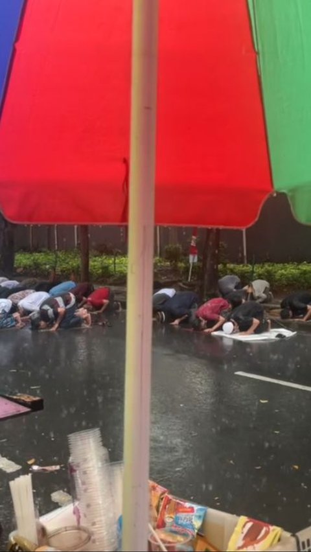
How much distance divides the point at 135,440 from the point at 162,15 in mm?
1732

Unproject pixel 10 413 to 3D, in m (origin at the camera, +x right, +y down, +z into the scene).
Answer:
(-1.36, 1.29, 5.60)

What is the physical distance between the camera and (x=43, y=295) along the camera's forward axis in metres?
13.5

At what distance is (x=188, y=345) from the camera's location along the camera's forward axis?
1066 centimetres

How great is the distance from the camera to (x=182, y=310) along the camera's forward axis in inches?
497

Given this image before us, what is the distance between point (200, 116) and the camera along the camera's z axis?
2459mm

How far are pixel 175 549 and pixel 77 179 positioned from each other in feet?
5.08

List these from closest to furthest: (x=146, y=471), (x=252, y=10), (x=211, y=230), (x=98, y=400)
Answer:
(x=146, y=471), (x=252, y=10), (x=98, y=400), (x=211, y=230)

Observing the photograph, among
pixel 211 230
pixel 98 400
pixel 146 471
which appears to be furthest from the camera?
pixel 211 230

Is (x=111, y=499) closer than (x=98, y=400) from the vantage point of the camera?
Yes

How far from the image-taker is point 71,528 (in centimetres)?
268

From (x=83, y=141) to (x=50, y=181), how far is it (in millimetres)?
212

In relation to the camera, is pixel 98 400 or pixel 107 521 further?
pixel 98 400

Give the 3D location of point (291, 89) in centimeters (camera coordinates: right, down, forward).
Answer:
(60, -82, 262)

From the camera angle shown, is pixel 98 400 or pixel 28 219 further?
pixel 98 400

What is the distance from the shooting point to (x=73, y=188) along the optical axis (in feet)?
7.82

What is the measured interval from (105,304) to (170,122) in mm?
11569

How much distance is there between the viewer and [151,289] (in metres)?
2.22

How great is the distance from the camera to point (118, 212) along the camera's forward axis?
7.66ft

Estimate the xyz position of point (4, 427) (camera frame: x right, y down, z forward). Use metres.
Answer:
(-1.59, 1.60, 6.29)

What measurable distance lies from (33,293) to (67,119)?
11.5m

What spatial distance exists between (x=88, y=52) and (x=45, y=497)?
350cm

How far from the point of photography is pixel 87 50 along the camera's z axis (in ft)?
8.11
